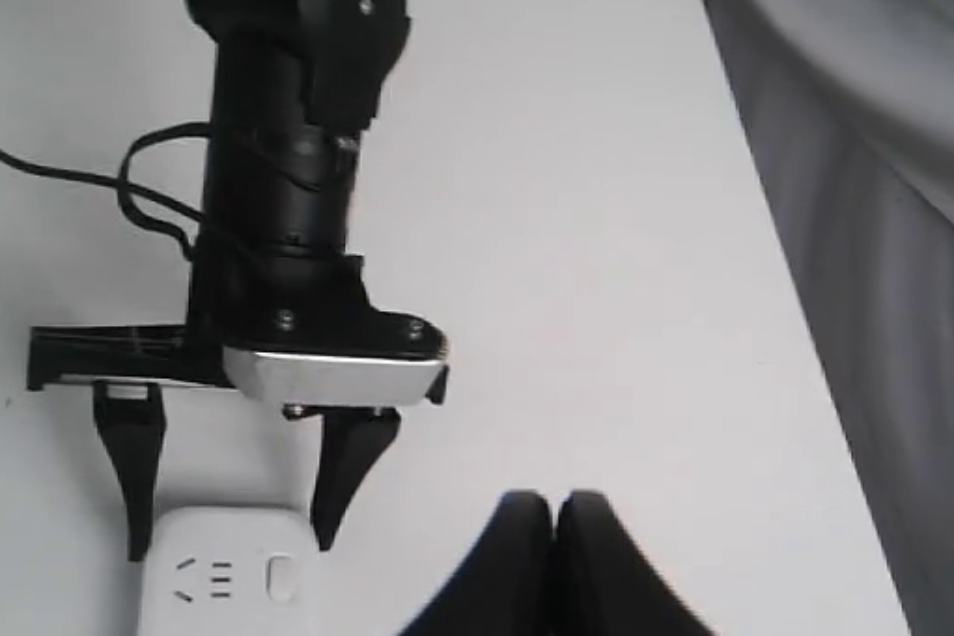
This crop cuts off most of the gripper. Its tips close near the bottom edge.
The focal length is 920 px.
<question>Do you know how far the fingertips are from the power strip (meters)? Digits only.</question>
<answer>0.306</answer>
